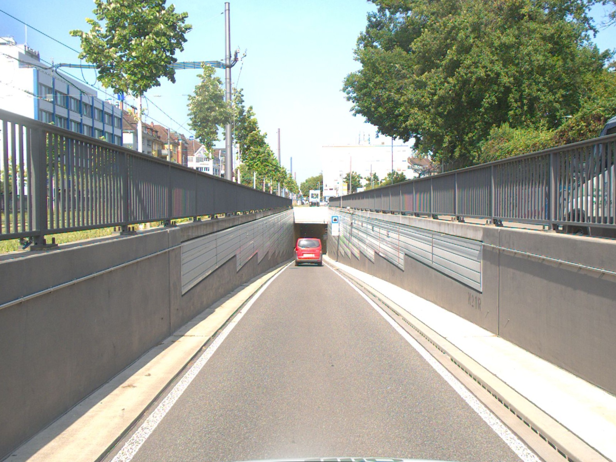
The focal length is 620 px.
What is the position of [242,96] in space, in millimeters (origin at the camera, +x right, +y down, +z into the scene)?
(-3541, -6999, 33821)

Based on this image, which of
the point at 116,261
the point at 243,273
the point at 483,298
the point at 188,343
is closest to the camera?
the point at 116,261

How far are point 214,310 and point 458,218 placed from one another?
5.21m

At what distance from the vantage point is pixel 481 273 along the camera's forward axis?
1024 cm

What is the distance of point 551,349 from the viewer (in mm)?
7287

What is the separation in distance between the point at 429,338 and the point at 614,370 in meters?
3.82

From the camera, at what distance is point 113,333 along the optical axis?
6.25m

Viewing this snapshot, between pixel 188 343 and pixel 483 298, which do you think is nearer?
pixel 188 343

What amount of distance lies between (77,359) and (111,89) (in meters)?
9.30

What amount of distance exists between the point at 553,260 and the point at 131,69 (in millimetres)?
9720

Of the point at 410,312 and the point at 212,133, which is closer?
the point at 410,312

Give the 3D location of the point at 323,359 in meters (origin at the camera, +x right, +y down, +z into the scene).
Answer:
(0.19, 1.52, 7.70)

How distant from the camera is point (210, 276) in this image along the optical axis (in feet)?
42.8

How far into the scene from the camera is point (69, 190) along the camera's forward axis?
19.0 ft

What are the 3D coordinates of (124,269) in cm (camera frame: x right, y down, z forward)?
(-198, 40, 679)

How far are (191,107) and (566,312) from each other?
63.8 feet

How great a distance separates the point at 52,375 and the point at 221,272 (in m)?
9.70

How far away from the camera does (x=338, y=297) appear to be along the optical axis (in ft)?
53.2

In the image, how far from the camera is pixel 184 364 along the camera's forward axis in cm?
714

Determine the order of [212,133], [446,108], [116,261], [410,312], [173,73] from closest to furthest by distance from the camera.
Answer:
[116,261]
[410,312]
[173,73]
[212,133]
[446,108]

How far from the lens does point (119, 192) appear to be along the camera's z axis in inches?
294

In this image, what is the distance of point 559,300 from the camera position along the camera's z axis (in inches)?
279

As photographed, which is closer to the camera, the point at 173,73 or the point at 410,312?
the point at 410,312
